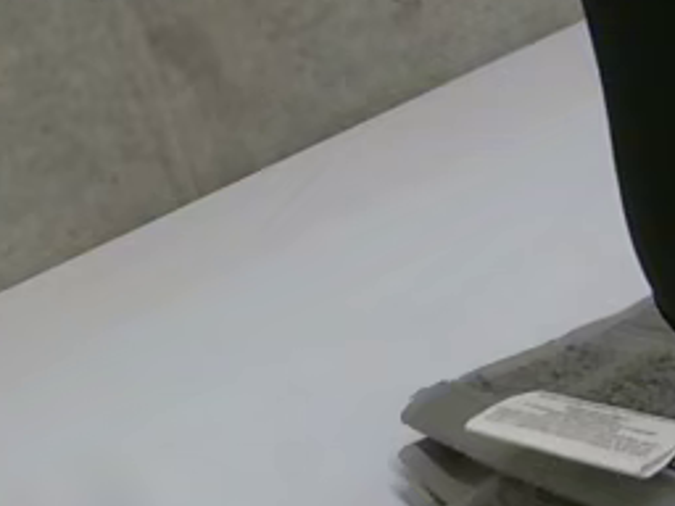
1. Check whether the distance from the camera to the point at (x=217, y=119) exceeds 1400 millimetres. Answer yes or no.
no
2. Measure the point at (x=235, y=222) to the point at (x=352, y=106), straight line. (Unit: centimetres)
That's roughly 16.3 centimetres.
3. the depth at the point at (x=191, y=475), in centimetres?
That's 40.9 centimetres.
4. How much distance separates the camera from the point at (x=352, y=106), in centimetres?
The camera is 77.0 centimetres from the point at (x=352, y=106).
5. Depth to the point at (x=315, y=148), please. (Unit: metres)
The depth is 0.749 metres.
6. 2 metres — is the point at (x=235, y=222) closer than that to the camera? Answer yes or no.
yes
